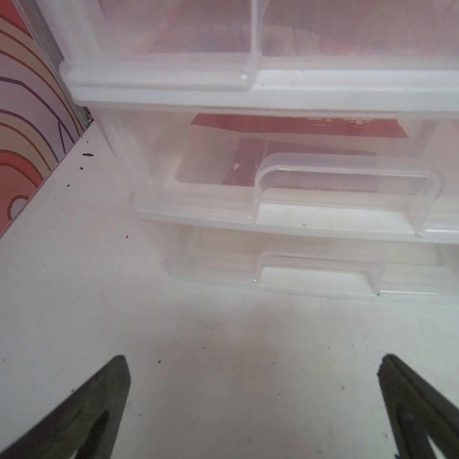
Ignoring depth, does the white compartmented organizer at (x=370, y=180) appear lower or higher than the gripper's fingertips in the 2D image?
Higher
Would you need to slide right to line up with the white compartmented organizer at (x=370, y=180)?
Yep
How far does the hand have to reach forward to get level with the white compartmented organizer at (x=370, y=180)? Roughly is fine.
6 centimetres
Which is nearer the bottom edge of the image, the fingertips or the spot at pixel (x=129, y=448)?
The spot at pixel (x=129, y=448)
